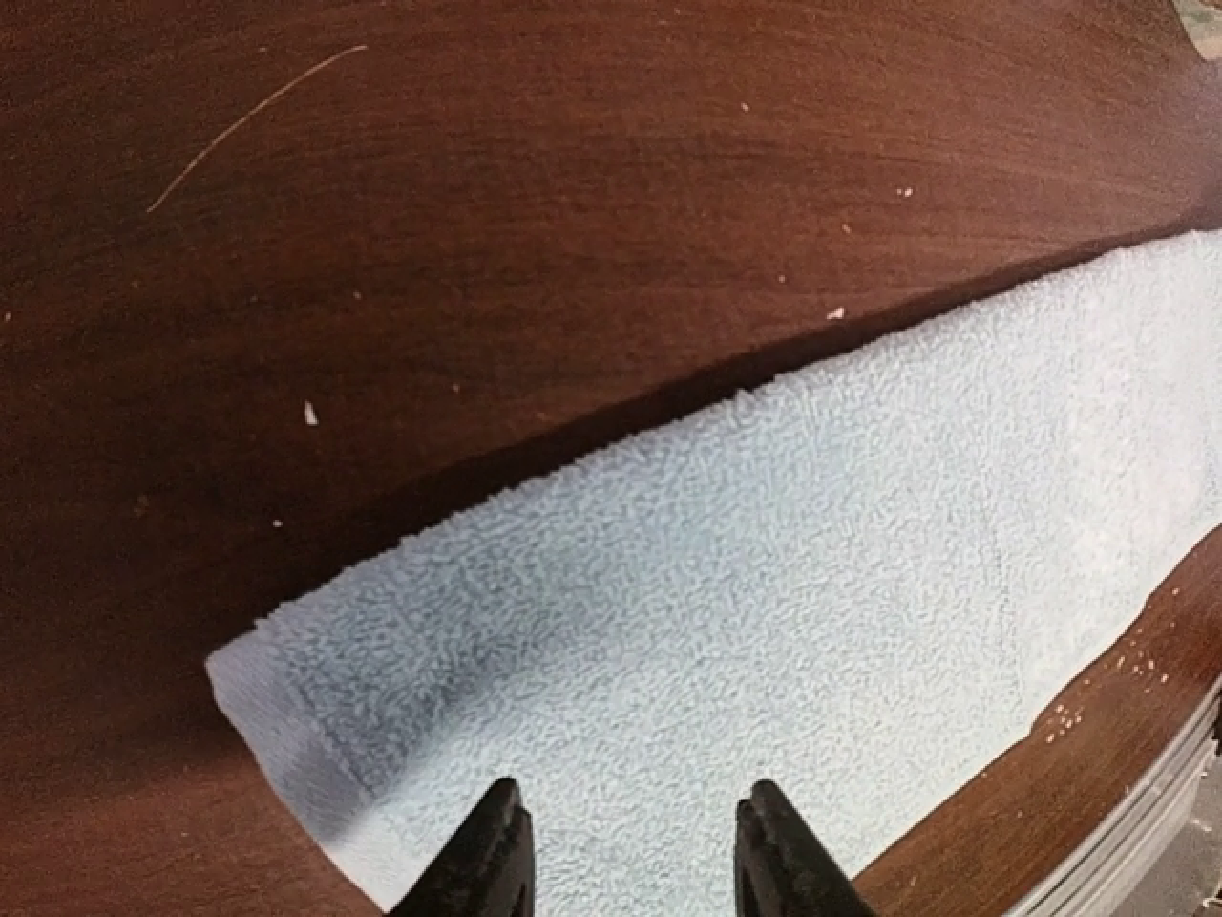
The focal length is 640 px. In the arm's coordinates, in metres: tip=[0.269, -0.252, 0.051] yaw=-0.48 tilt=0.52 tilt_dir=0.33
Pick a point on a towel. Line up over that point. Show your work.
Towel: pixel (829, 583)
Going straight down, the gripper lands at: (568, 722)
Gap right in the picture ≈ 0.066 m
Gap up in the picture ≈ 0.024 m
Picture right, in the arm's axes = (cos(yaw), sin(yaw)) = (cos(-0.48), sin(-0.48)) = (0.887, -0.462)
Picture up, in the arm's axes = (-sin(yaw), cos(yaw)) = (0.462, 0.887)
Move = gap right · picture right + gap up · picture up = 0.066 · (0.887, -0.462) + 0.024 · (0.462, 0.887) = (0.070, -0.009) m
Target = tip + move = (0.269, -0.252) + (0.070, -0.009) = (0.339, -0.261) m
Distance to move = √(0.070² + (-0.009)²) = 0.071 m
Lined up before moving (within 0.02 m)? 0.071 ≥ 0.02, so no
